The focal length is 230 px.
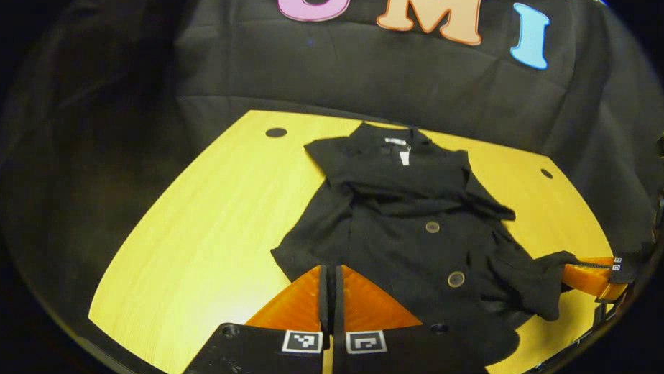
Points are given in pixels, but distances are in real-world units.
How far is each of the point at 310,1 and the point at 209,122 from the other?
2.080 feet

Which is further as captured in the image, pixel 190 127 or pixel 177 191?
pixel 190 127

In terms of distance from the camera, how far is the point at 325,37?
57.4 centimetres

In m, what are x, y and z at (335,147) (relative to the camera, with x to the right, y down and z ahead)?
(0.007, -0.093, 0.464)

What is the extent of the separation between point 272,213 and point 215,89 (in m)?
0.68

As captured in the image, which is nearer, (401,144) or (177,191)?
(177,191)

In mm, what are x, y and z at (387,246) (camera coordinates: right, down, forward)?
(70, 86, 273)

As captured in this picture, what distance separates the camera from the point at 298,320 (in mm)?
83

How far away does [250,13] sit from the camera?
1.707ft

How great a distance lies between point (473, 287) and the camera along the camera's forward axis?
210 mm

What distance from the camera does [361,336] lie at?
0.07 metres

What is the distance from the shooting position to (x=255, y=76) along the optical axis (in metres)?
0.68

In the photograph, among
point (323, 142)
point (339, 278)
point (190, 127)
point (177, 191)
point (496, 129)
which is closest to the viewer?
point (339, 278)

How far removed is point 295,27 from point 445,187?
70.2cm

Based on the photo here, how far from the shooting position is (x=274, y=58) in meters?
0.64

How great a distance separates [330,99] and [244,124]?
1.068 ft

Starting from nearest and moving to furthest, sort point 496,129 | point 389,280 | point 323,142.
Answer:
point 389,280
point 323,142
point 496,129

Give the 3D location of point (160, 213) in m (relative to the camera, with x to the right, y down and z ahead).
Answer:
(-0.265, 0.053, 0.278)

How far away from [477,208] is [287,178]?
0.31 meters

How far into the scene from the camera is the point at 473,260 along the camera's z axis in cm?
24.5

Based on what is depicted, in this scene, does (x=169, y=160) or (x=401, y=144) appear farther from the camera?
(x=169, y=160)

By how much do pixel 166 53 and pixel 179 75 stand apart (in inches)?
5.28

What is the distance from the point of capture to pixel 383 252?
0.872ft
